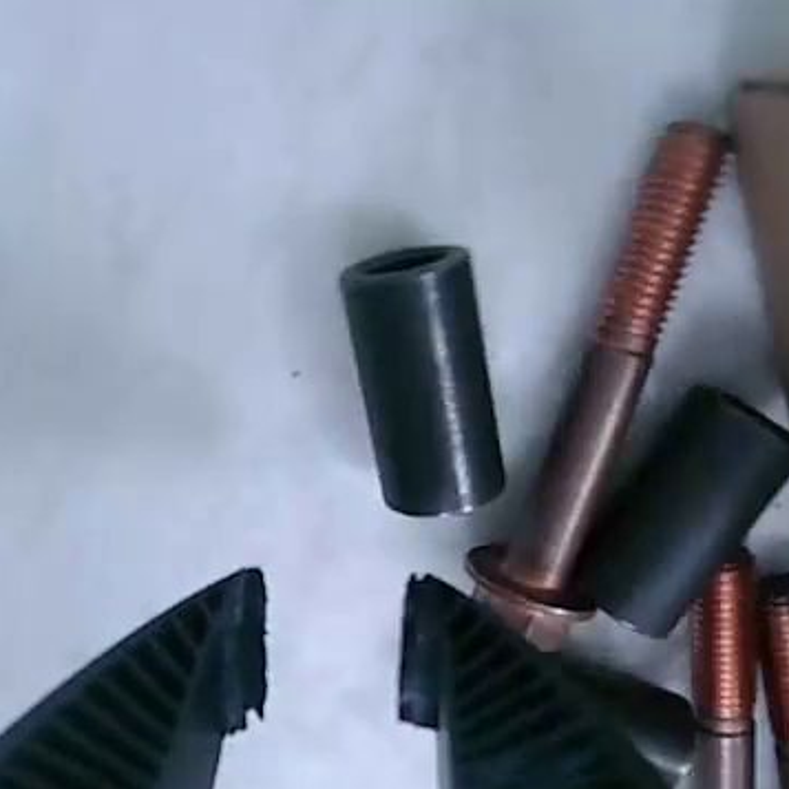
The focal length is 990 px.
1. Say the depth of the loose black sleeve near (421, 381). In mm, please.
About 135 mm.
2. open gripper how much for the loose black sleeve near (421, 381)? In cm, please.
I'd put it at 1.7 cm.
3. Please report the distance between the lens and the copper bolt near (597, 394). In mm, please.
It's roughly 144 mm from the lens.
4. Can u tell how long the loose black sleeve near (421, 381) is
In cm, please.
That's around 3.7 cm.
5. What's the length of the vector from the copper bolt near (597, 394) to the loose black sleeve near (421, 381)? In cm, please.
About 2.8 cm, straight-line.
